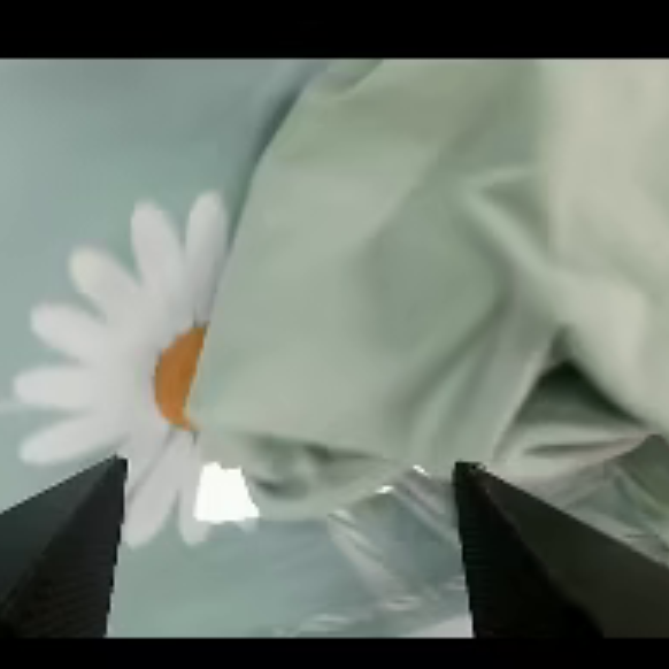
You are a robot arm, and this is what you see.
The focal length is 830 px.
Give the depth of pixel (136,315) relative to the camera.
Answer: In this image, the depth of pixel (136,315) is roughly 9.6in.
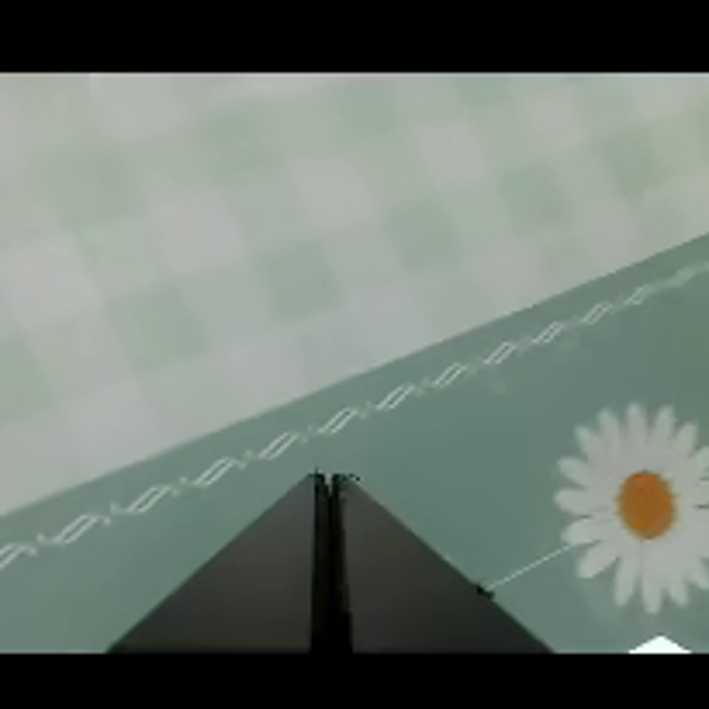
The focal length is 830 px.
Give the depth of pixel (53,551) relative to the camera.
Answer: In this image, the depth of pixel (53,551) is roughly 14.7in.
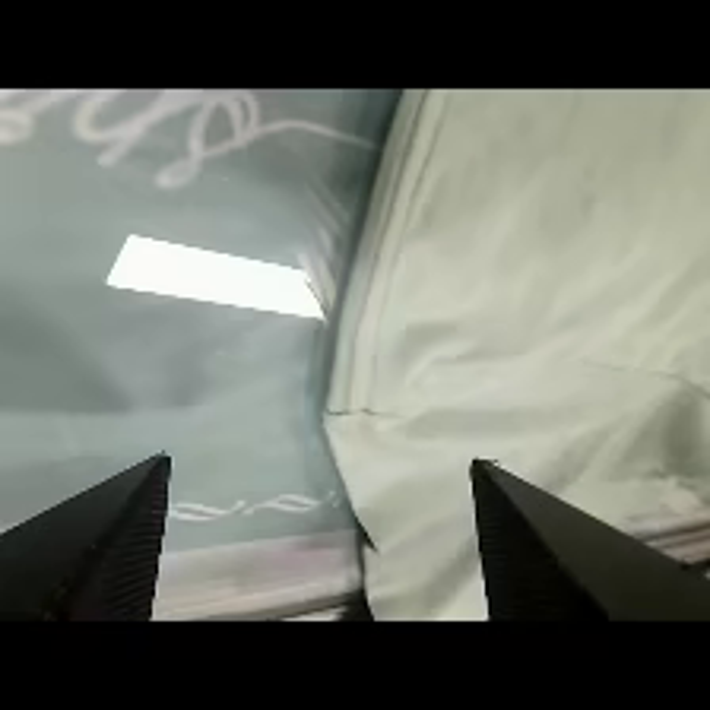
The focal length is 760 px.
Give the depth of pixel (673,286) relative to the camera.
Answer: In this image, the depth of pixel (673,286) is roughly 10.4in.
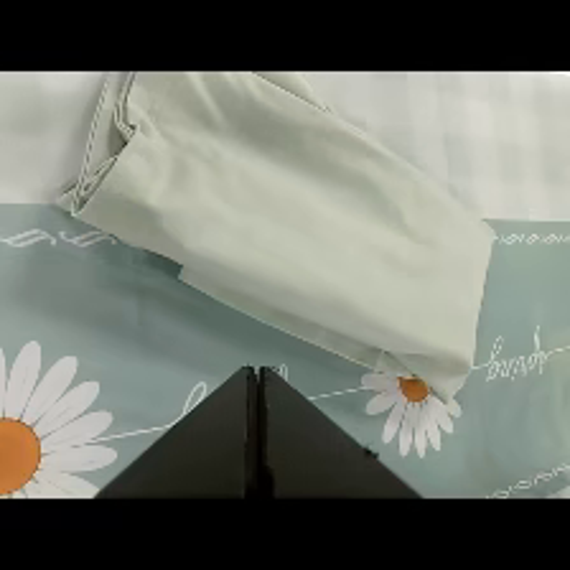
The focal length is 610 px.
Give the depth of pixel (454,329) relative to the camera.
Answer: In this image, the depth of pixel (454,329) is roughly 19.5in.
